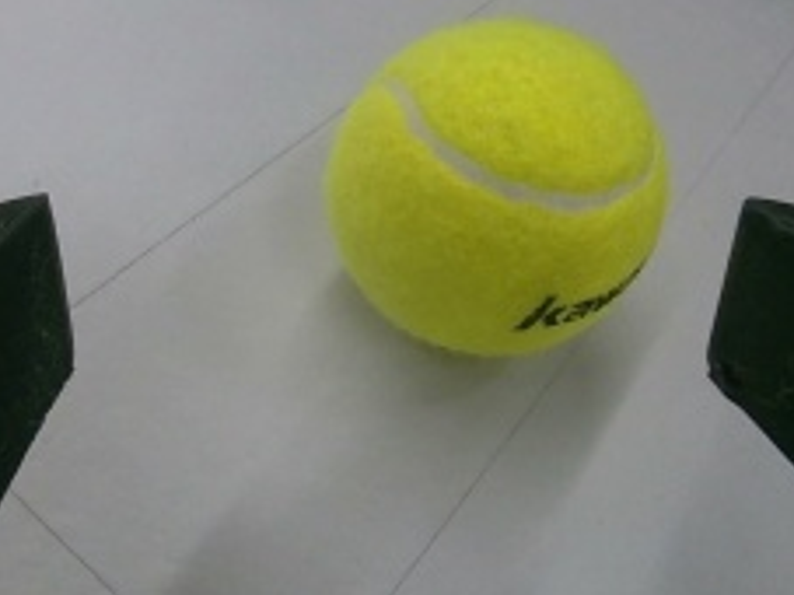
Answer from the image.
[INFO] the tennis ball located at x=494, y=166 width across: 6.1 cm
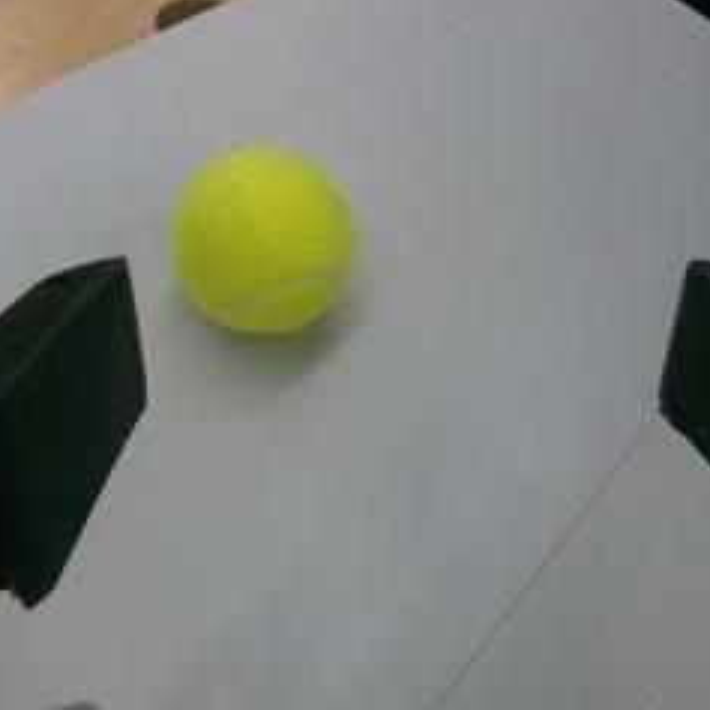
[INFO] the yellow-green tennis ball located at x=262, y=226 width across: 6.1 cm
